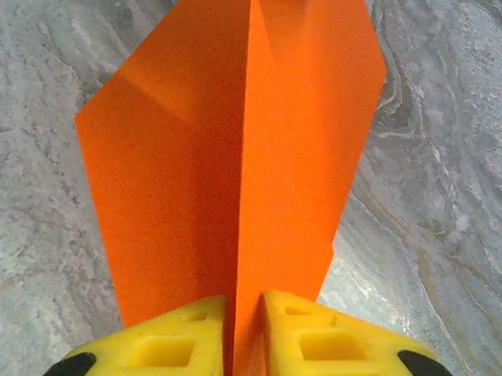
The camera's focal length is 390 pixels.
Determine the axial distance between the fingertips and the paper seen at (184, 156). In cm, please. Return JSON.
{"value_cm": 5.0}
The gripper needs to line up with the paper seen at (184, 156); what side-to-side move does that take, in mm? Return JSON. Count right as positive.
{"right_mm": -21}
